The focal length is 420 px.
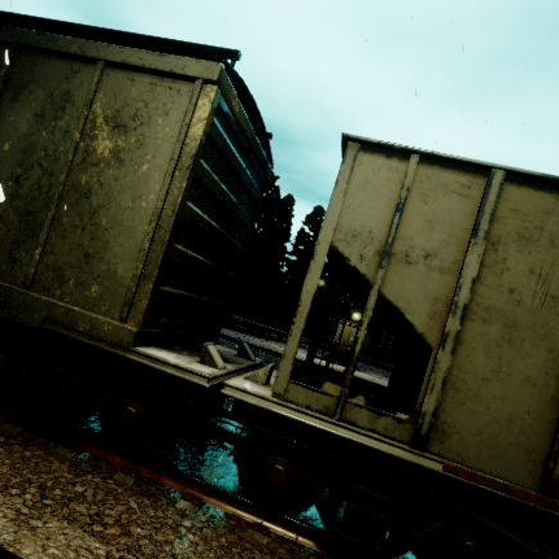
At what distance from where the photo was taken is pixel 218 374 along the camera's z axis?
4.67 metres

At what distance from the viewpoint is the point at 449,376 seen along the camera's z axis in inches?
159

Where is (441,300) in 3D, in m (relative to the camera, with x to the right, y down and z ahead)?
(1.59, 0.21, 4.14)

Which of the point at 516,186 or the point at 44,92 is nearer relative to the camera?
the point at 516,186

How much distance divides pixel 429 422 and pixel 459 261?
1586 mm

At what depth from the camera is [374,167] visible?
4430mm

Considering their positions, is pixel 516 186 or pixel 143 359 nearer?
pixel 516 186

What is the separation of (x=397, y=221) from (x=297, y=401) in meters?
2.10

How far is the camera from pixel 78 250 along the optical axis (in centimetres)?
485

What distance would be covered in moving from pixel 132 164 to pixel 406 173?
3.09 m

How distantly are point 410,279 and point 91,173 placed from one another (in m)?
3.87

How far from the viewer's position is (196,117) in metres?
4.80

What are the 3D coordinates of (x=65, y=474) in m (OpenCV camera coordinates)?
(-2.29, 2.08, 4.30)

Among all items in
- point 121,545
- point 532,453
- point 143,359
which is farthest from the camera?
point 143,359

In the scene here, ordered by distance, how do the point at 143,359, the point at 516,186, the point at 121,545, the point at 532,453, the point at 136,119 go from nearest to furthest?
the point at 121,545 < the point at 532,453 < the point at 516,186 < the point at 143,359 < the point at 136,119

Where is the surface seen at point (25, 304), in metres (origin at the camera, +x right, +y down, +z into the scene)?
(-3.04, 0.30, 4.85)

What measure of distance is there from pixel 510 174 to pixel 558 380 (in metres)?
2.01

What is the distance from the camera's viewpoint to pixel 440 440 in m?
3.97

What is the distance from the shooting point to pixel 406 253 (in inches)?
168

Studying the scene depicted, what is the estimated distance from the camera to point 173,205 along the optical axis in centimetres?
470

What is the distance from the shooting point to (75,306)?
4759 mm

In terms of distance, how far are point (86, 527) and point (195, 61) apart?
499 cm

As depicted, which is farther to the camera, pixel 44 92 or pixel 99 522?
pixel 44 92
